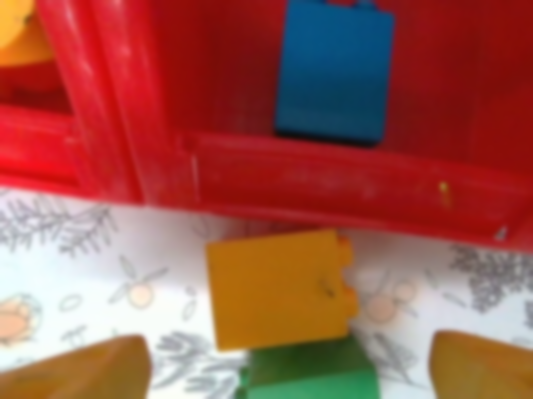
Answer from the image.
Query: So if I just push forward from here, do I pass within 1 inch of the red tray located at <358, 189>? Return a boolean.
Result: False
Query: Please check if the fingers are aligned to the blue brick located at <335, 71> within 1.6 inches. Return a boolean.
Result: False
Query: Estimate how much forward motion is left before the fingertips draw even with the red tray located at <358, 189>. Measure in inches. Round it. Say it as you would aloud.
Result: One inch.
